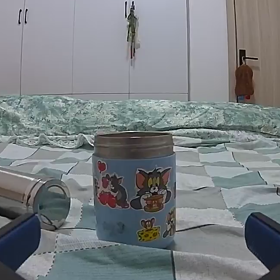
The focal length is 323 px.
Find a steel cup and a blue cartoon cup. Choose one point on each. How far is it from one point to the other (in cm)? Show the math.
Steel cup: at (18, 196), depth ≈ 35.2 cm
Blue cartoon cup: at (133, 189), depth ≈ 28.6 cm
Offset across the image ≈ 13.9 cm
Depth offset = 35.2 - 28.6 = 6.6 cm
Distance = √(offset across the image² + depth offset²) = √(13.9² + 6.6²) = 15.4 cm
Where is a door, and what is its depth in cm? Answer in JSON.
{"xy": [278, 21], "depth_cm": 231.7}
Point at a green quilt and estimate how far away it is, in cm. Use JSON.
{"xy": [102, 114], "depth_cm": 128.3}
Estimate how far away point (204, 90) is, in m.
2.383
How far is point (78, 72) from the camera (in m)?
2.405
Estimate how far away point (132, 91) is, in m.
2.401
